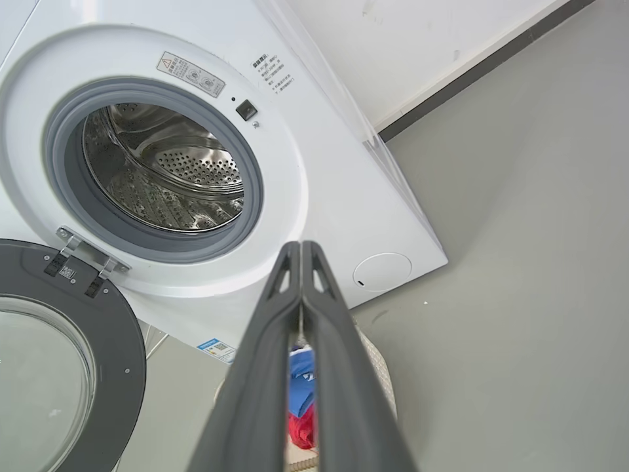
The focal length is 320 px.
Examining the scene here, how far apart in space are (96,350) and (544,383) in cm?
70.6

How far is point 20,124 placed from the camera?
1.390ft

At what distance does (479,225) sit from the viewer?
0.686 m

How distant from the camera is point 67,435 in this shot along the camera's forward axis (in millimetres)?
492

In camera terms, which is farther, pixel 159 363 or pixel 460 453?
pixel 159 363

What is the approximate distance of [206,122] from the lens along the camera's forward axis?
442 millimetres

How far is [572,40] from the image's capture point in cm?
83.0

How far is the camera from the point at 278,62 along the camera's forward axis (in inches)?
15.08

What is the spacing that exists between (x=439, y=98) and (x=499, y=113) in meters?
0.217

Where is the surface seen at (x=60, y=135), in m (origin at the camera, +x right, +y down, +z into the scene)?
(-0.370, -0.147, 0.441)

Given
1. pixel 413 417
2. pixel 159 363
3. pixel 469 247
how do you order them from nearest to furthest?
pixel 413 417
pixel 469 247
pixel 159 363

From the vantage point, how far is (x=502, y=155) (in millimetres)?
759

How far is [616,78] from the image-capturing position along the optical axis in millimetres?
680

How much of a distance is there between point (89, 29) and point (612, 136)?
2.845 feet

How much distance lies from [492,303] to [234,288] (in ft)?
1.562

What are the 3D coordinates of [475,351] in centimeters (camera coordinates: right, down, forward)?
(26.2, 18.9, 54.4)

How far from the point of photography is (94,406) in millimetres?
520

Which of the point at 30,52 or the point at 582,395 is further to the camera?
the point at 582,395

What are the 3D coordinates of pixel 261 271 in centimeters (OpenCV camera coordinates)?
(-10.7, 6.9, 63.0)

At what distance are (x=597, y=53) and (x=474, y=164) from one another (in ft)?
1.236

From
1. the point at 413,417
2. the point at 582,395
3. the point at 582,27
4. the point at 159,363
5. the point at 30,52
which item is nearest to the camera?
the point at 30,52

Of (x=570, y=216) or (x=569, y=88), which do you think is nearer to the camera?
(x=570, y=216)

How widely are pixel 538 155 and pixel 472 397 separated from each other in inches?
20.22
